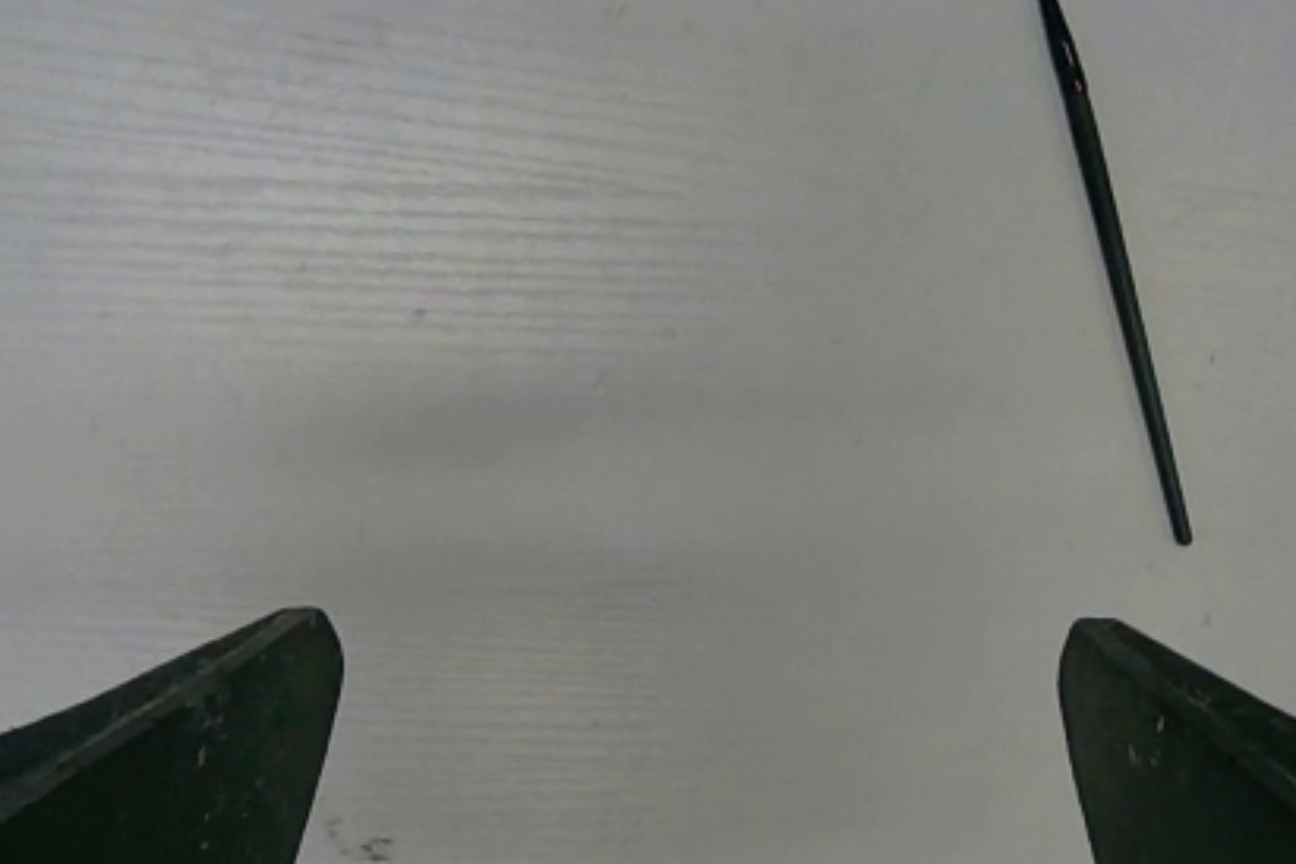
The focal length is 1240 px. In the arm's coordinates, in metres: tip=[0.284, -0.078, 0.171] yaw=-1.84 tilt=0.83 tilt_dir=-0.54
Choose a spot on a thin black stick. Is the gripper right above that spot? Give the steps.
Thin black stick: at (1083, 127)
Going straight down, the gripper lands at: (544, 508)
Error right in the image ~ 0.138 m
Error up in the image ~ 0.096 m
Image right, in the arm's axes = (cos(yaw), sin(yaw)) = (cos(-1.84), sin(-1.84)) = (-0.266, -0.964)
Image up, in the arm's axes = (-sin(yaw), cos(yaw)) = (0.964, -0.266)
Move = error right * image right + error up * image up = 0.138 * (-0.266, -0.964) + 0.096 * (0.964, -0.266) = (0.056, -0.159) m
New position = tip + move = (0.284, -0.078) + (0.056, -0.159) = (0.340, -0.237) m
Distance to move = sqrt(0.056**2 + (-0.159)**2) = 0.169 m
Lined up (within 0.02 m)? 0.169 >= 0.02, so no
